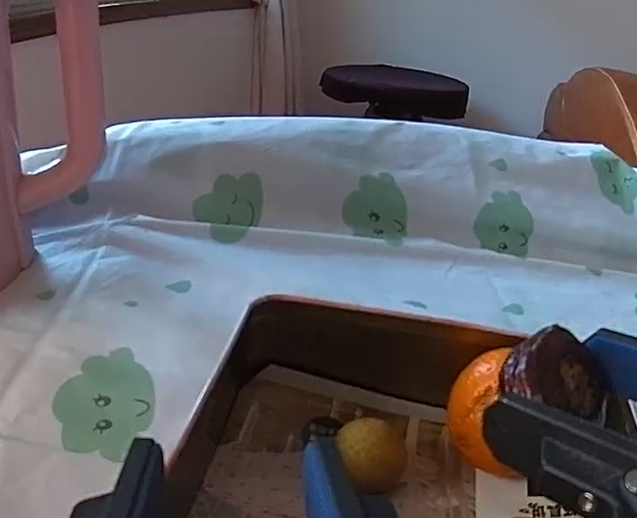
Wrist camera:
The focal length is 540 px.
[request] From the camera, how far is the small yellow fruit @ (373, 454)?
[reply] 6.8 inches.
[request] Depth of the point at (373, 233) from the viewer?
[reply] 13.8 inches from the camera.
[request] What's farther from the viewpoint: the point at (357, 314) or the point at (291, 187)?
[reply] The point at (291, 187) is farther.
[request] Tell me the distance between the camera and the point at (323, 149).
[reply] The point at (323, 149) sits about 14.5 inches away.
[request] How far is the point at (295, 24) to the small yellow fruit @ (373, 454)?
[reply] About 92.1 inches apart.
